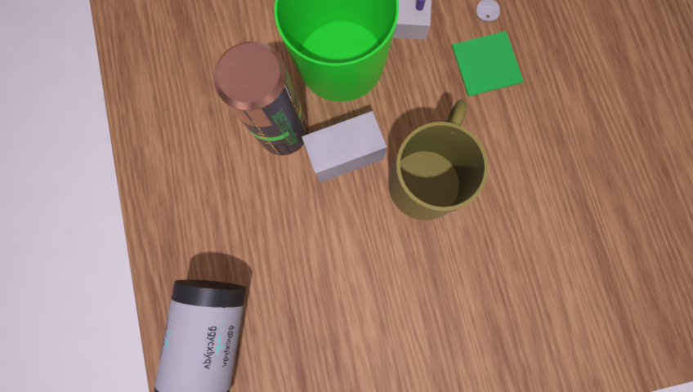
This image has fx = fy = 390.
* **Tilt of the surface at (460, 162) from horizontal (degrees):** 90
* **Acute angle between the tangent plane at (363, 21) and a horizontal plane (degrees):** 85
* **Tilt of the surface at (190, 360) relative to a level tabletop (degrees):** 8
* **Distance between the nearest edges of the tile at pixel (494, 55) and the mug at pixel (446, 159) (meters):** 0.046
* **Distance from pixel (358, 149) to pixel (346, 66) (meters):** 0.073
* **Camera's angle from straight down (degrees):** 9
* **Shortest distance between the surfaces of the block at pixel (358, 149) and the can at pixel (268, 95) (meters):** 0.006
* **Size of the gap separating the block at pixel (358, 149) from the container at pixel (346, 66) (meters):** 0.031
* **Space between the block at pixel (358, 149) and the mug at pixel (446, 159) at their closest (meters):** 0.012
